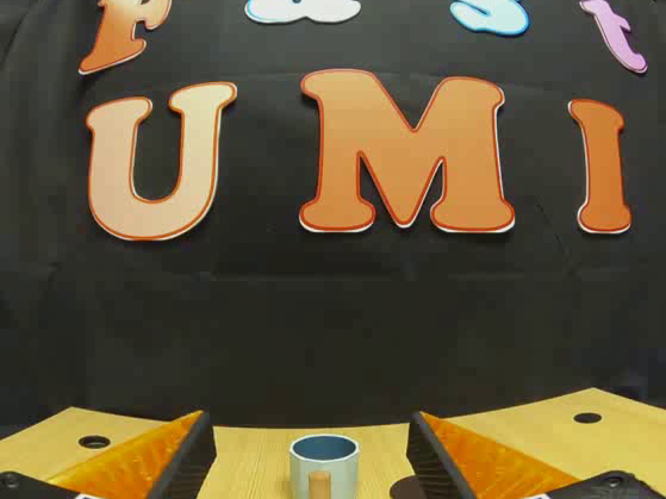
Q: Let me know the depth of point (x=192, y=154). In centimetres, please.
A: 63.0 centimetres
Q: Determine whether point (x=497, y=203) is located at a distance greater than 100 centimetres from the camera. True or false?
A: false
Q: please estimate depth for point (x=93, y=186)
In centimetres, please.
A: 61.9 centimetres
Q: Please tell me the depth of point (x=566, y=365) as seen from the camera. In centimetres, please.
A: 64.8 centimetres
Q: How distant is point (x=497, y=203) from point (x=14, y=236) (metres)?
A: 0.937 metres
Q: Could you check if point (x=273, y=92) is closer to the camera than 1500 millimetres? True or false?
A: true
